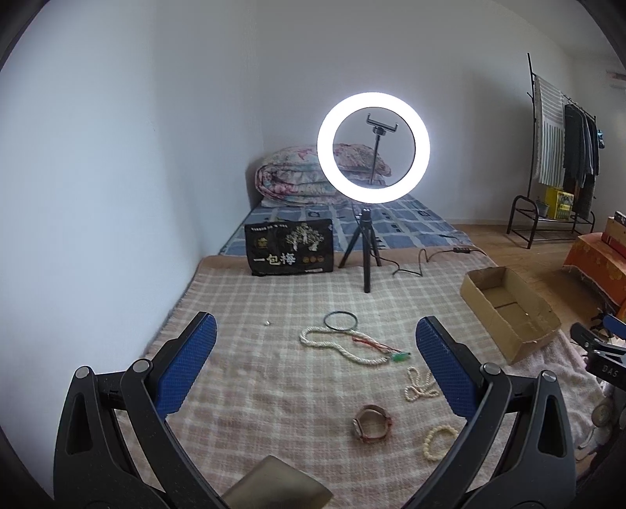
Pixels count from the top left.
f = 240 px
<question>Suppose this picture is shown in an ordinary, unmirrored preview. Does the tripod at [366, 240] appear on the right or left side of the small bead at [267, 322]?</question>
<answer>right</answer>
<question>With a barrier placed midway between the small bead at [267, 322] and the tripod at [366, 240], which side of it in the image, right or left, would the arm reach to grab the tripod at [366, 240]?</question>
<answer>right</answer>
